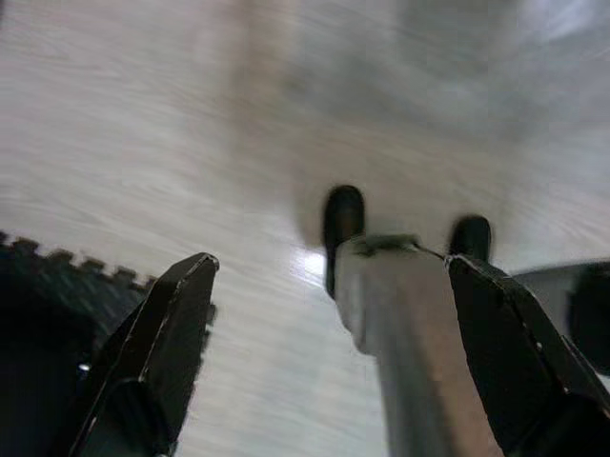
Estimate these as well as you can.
Say whether the surface at (388, 182) is located less than 100 cm from the camera that shot this. Yes
Where along the depth axis is the surface at (136, 58), counting from the camera, in centimetres? 56.3
In this picture, how far from the camera is the surface at (559, 206), in centimetres? 59.0
Which has more distance from the camera: the surface at (469, 320) or the surface at (462, 238)? surface at (462, 238)
